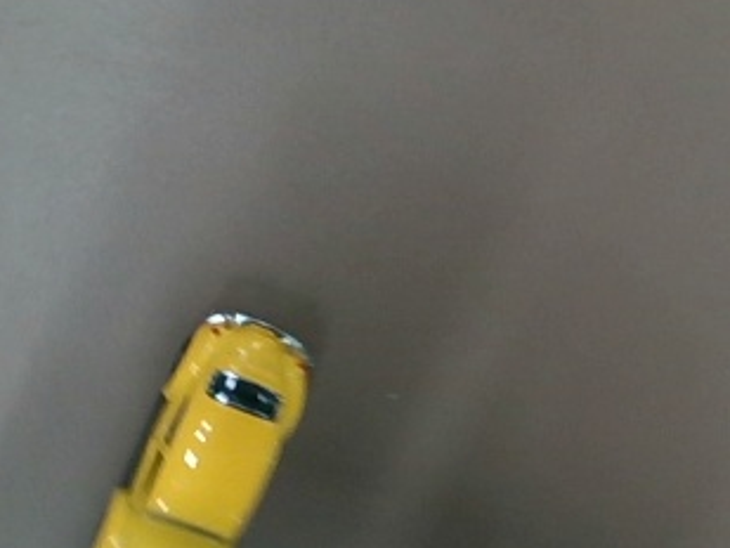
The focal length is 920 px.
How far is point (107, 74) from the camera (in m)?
0.30
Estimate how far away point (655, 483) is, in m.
0.39
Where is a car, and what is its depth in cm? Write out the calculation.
Location: (232, 400)
Edge pixels: (148, 439), (264, 491)
Size in the image = sqrt((264 - 148)^2 + (491 - 439)^2) = 127 px
True size: about 4.2 cm
Depth = focal length * true size / size in the image = 920 * 4.2 / 127 = 30.4 cm
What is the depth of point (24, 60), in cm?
29.1
